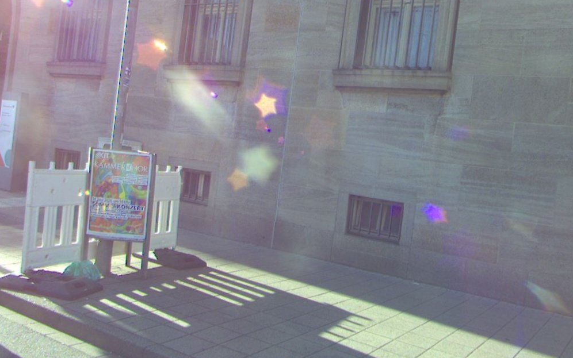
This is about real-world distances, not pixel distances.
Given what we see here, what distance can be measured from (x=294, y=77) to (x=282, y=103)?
42cm

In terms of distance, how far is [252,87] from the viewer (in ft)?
28.9

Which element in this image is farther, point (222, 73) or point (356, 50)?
point (222, 73)

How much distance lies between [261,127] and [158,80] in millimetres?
2431

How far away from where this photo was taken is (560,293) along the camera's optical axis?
20.1 feet

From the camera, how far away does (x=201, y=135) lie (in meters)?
9.33

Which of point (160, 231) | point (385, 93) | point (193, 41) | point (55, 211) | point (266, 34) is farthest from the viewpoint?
point (193, 41)

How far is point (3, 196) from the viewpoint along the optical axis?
1134 cm

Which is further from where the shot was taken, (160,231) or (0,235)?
(0,235)

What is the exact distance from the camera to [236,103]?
8939 mm

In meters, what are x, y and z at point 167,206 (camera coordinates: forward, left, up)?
(7.03, 1.44, -0.32)

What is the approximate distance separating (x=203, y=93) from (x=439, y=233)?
450 cm

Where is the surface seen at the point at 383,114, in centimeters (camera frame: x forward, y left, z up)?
(750, -130, 83)

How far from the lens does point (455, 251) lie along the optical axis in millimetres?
6879

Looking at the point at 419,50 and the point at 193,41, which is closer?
the point at 419,50

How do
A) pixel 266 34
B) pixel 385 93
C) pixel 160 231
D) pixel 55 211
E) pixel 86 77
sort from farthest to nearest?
pixel 86 77 → pixel 266 34 → pixel 385 93 → pixel 160 231 → pixel 55 211

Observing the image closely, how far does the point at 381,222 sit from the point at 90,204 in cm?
373

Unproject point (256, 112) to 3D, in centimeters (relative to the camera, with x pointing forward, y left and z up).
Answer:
(872, 45, 98)

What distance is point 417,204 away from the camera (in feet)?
23.5

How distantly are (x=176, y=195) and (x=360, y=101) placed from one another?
2718 millimetres

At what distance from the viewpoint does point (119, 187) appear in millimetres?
5900

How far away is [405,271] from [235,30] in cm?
452

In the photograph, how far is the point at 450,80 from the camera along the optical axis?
696cm
